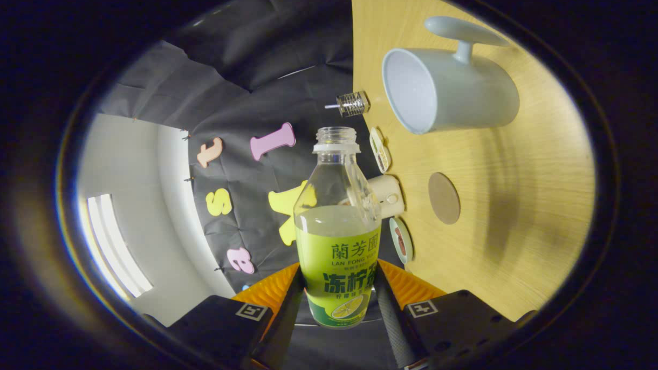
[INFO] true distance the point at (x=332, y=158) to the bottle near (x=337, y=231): 0.049 m.
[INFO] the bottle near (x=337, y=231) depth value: 0.090 m.
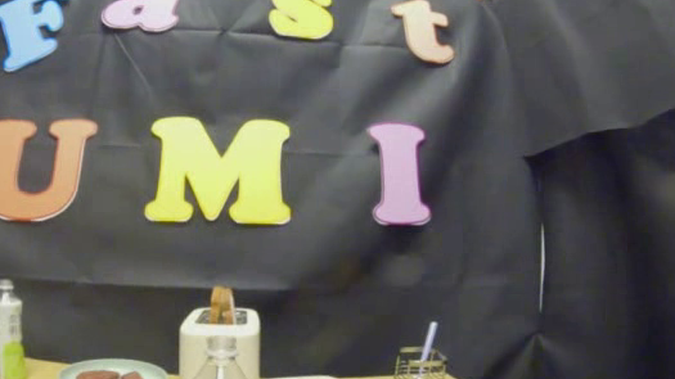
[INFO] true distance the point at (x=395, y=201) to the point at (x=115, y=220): 0.658 m.
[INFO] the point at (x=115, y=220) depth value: 0.811 m.
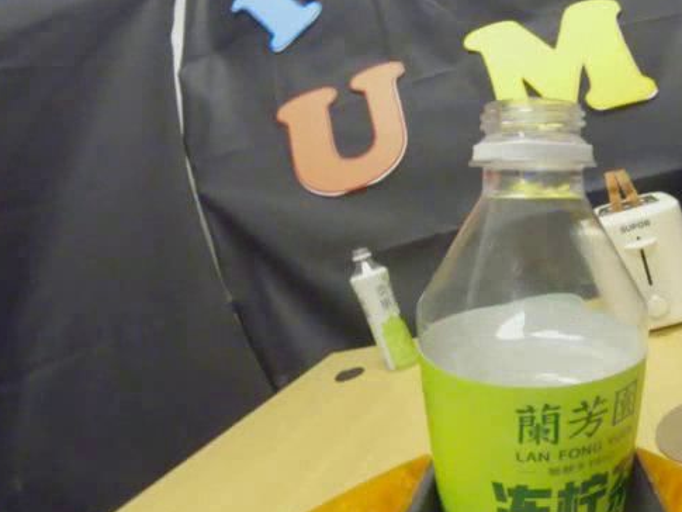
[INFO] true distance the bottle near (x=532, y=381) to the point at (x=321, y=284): 0.851 m.
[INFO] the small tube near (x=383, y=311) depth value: 0.642 m.
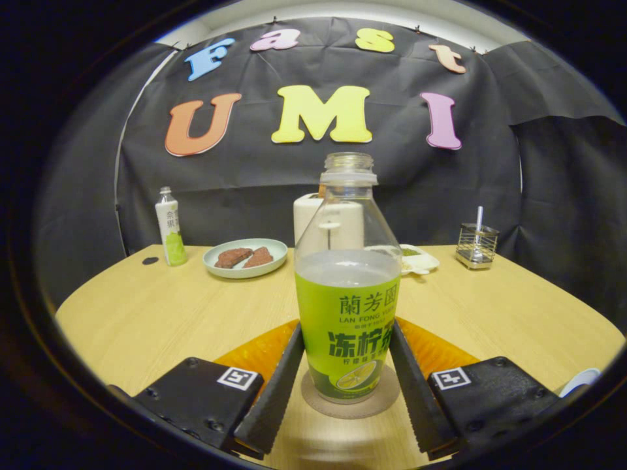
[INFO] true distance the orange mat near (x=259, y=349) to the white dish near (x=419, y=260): 0.397 m.
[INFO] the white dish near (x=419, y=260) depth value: 0.402 m.
